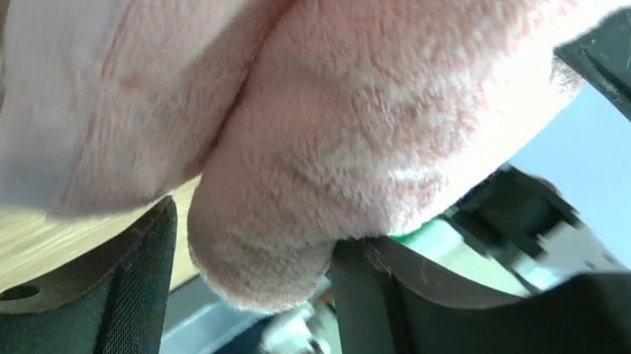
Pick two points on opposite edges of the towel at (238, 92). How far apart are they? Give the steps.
Actual span ≈ 12.8 cm
Edges: (6, 92), (575, 92)
Span in the image = 575 − 6 = 569 px
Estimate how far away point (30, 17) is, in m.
0.08
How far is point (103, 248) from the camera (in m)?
0.10
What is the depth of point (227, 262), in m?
0.12
